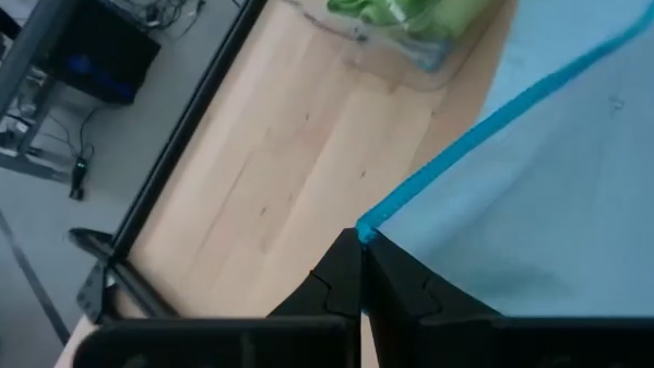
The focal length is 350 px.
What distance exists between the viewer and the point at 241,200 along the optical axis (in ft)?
1.311

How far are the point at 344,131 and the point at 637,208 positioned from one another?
23.7 cm

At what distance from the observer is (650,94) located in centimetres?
23.6

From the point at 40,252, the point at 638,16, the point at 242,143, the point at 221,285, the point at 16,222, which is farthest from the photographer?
the point at 16,222

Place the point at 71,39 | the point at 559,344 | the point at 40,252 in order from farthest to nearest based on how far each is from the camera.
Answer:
the point at 40,252, the point at 71,39, the point at 559,344

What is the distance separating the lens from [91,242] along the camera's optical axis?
46.2cm

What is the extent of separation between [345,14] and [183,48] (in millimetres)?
2166

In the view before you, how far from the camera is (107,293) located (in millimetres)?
436

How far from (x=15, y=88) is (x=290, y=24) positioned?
2345 millimetres

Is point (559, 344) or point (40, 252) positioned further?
point (40, 252)

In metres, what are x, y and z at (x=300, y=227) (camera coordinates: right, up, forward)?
(-0.026, -0.043, 0.351)

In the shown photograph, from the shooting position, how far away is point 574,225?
225 millimetres

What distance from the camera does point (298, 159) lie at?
379 mm

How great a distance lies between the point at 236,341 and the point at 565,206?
25.6 centimetres

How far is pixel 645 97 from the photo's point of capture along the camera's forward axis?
0.779ft

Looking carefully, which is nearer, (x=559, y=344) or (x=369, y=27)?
(x=559, y=344)

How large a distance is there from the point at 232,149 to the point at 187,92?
1.782m

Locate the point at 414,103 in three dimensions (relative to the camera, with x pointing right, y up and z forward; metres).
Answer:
(0.082, 0.076, 0.332)

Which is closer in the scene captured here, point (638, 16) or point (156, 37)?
point (638, 16)

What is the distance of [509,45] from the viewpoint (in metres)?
0.298

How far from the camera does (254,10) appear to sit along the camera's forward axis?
488 mm

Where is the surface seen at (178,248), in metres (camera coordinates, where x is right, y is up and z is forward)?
(-0.180, -0.078, 0.426)

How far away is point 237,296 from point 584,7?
0.401m
